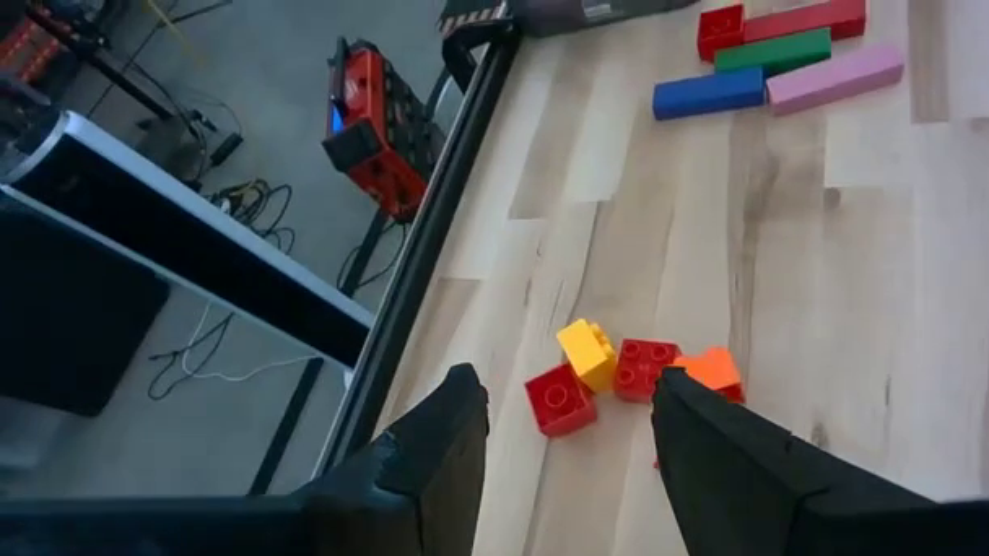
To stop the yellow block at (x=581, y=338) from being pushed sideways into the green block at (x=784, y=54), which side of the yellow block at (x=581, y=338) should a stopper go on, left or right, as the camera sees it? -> right
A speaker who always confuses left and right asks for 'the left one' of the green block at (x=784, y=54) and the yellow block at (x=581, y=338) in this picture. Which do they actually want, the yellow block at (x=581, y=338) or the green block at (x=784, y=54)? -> the green block
